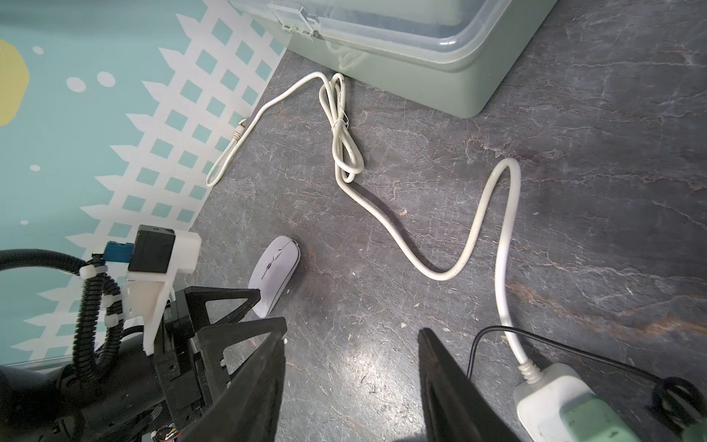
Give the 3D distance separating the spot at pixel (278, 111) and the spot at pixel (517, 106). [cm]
37 cm
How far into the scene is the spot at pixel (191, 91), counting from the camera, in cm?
48 cm
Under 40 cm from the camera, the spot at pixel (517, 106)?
yes
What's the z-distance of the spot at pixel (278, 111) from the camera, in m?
0.46 m
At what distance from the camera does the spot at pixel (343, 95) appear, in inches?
14 in
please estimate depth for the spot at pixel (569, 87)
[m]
0.23 m
